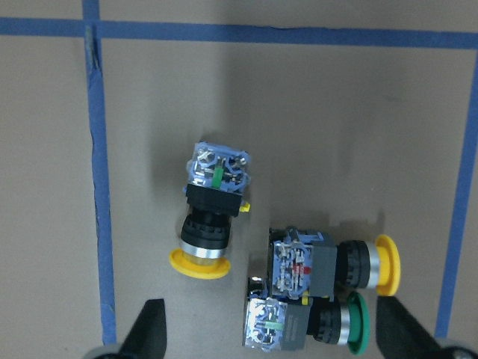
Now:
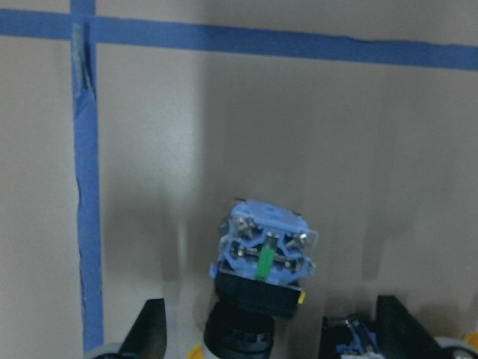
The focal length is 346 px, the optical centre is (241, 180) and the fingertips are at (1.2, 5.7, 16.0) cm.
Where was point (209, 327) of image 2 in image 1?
[184, 227]
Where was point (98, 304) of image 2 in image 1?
[108, 221]
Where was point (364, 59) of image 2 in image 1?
[282, 41]
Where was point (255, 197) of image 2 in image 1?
[214, 142]
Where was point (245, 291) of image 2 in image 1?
[205, 196]
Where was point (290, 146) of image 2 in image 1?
[237, 104]
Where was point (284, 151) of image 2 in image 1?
[233, 107]
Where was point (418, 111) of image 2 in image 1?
[324, 76]
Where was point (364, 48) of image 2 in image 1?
[281, 34]
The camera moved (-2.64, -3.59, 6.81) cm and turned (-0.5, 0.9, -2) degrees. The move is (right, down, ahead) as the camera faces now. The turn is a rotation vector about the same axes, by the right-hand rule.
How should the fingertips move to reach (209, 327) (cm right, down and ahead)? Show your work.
Same point in image 1: (184, 227)
Lens distortion: small
With the camera's turn undone = (184, 227) rotated by (0.5, -0.9, 2) degrees = (177, 222)
Parallax in y = 222 - 327 = -105 px
Pixels from centre = 222 - 180 = 42 px
Depth = (focal length * move down - pixels from centre * move ahead) / parallax = (346 * (-3.59) - 42 * 6.81) / (-105) = (-1242.14 - 286.02) / (-105) = -1528.16 / (-105) = 14.6 cm
Right of the camera = (x - centre x) * depth / focal length = (209 - 241) * 14.6 / 346 = -1.4 cm
Down from the camera = (y - centre y) * depth / focal length = (327 - 180) * 14.6 / 346 = 6.2 cm
From the fingertips = (right, down, depth) - fingertips = (-1.4, 6.2, 14.6) - (1.2, 5.7, 16.0) = (-2.6, 0.5, -1.4) cm
If I closed now, would that point be between the fingertips? maybe
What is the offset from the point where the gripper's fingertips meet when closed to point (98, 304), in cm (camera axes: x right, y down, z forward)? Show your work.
Same point in image 1: (108, 221)
Lens distortion: small
With the camera's turn undone = (108, 221) rotated by (0.5, -0.9, 2) degrees = (101, 213)
Parallax in y = 213 - 304 = -91 px
Pixels from centre = 213 - 180 = 33 px
Depth = (focal length * move down - pixels from centre * move ahead) / parallax = (346 * (-3.59) - 33 * 6.81) / (-91) = (-1242.14 - 224.73) / (-91) = -1466.87 / (-91) = 16.1 cm
Right of the camera = (x - centre x) * depth / focal length = (98 - 241) * 16.1 / 346 = -6.7 cm
Down from the camera = (y - centre y) * depth / focal length = (304 - 180) * 16.1 / 346 = 5.8 cm
From the fingertips = (right, down, depth) - fingertips = (-6.7, 5.8, 16.1) - (1.2, 5.7, 16.0) = (-7.9, 0.1, 0.1) cm
If I closed now, would that point be between the fingertips? no
